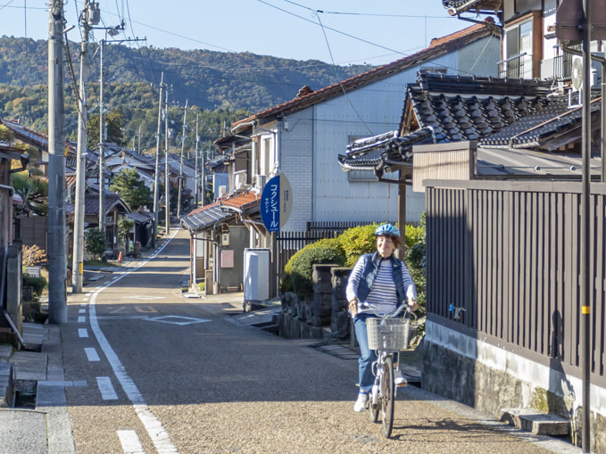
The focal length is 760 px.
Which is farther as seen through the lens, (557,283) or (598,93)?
(598,93)

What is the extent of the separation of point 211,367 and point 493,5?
449 inches

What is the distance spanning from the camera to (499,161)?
11.0 metres

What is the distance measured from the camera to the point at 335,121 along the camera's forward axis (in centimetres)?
2582

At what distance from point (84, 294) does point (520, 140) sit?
2240cm

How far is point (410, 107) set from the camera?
1476cm

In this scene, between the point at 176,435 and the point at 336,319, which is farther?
the point at 336,319

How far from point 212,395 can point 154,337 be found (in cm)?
699

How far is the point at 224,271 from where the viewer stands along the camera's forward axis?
31.8 metres

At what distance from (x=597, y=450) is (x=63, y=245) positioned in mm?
15082

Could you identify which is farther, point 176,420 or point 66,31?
point 66,31

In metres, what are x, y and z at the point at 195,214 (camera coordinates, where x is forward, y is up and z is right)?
(38.62, 0.64, -5.46)

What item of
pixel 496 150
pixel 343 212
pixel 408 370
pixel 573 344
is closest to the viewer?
pixel 573 344

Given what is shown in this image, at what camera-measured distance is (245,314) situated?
2169 cm

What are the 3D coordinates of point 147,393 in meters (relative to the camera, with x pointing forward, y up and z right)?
(8.19, -1.81, -1.68)

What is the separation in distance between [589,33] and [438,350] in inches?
158

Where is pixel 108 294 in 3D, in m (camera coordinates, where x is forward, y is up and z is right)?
(29.81, -2.67, -7.67)

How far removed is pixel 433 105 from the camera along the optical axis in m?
14.2

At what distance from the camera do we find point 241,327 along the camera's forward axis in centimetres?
1830

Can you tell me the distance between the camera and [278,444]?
614 centimetres

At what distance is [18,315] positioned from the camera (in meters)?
13.6

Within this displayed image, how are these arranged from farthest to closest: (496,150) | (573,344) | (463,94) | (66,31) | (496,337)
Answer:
1. (66,31)
2. (463,94)
3. (496,150)
4. (496,337)
5. (573,344)

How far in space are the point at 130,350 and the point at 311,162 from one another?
46.0 ft
